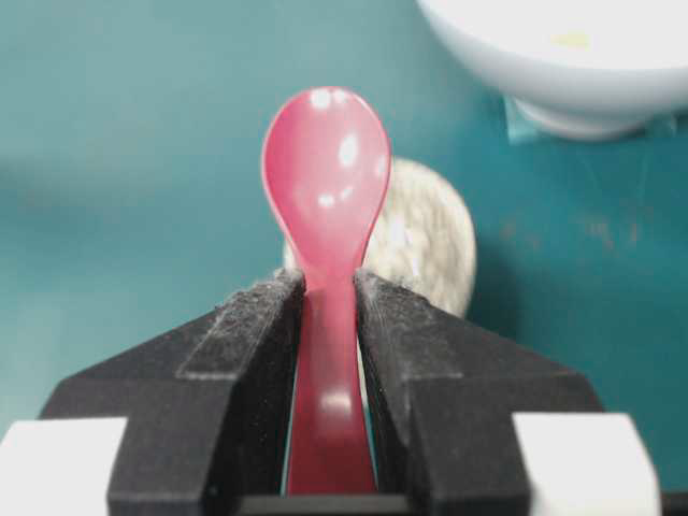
Along the optical axis, the point at <97, 26> is offset behind the point at <671, 133> by 106mm.
The estimated depth of the point at <77, 97> from the camera is 345mm.
Between the point at <220, 134> and the point at <671, 324>, the one that lies farther from the camera is the point at <220, 134>.
The depth of the point at <38, 307> is 267mm.
The range from the camera to the point at <683, 102> is 224mm.
